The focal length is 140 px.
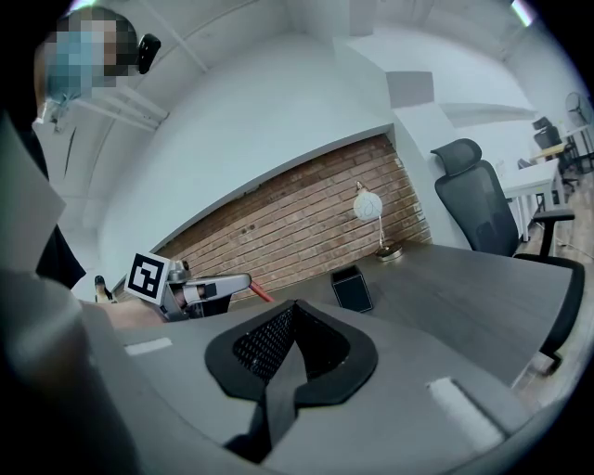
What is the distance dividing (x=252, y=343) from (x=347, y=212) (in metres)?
0.82

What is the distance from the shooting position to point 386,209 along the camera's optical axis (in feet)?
2.47

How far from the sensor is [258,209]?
889 millimetres

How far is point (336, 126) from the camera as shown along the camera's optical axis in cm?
65.1

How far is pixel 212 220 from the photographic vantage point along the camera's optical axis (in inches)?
37.52

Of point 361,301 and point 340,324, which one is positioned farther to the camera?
point 361,301

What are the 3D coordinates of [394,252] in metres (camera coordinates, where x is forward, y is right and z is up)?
(0.575, 0.453, -0.088)

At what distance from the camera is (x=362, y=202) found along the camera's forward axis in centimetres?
57.3

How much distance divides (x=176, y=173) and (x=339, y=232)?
129.1 centimetres

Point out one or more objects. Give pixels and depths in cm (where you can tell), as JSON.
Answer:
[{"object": "pen holder", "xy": [352, 288], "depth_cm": 35.1}, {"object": "red pen", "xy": [261, 294]}]

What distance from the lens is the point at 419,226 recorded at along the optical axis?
713mm

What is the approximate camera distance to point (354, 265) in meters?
0.42

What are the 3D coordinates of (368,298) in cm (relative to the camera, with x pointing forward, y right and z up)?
(34.2, 19.3, -17.7)

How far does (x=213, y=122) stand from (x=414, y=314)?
1.46 meters

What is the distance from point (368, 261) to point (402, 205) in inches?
16.28

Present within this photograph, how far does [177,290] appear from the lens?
153mm

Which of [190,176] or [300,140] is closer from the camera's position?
[300,140]

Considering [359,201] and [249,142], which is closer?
[359,201]
